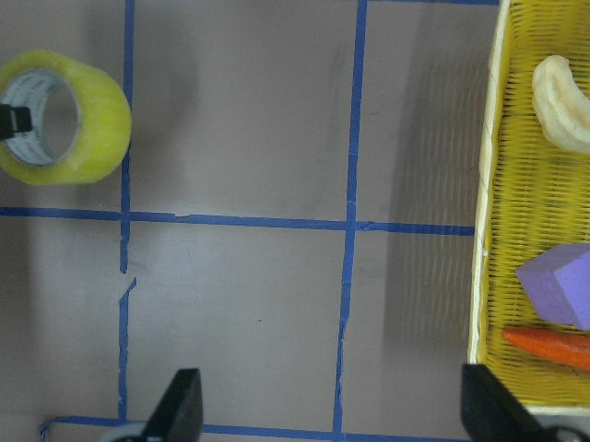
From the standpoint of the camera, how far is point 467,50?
0.434 m

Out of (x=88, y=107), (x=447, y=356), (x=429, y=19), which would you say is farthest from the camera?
(x=447, y=356)

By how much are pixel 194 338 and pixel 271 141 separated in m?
0.230

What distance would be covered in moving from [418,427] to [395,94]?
1.180 ft

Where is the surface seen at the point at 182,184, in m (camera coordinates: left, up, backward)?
(0.122, 0.041, -0.456)

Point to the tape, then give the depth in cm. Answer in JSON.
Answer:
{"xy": [88, 121], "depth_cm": 35.9}

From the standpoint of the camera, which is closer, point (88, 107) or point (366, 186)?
point (88, 107)

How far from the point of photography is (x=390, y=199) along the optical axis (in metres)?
0.449

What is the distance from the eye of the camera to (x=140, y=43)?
0.445 meters

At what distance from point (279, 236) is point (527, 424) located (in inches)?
14.06

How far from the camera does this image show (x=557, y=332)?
431 millimetres

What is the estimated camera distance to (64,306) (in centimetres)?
47.3

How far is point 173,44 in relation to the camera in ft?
1.457

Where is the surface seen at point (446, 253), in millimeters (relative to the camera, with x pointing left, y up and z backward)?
(-159, -33, -452)

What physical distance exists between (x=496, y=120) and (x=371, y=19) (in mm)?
161

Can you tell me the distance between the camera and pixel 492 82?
1.227ft

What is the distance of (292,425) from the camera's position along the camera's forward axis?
47.4 cm
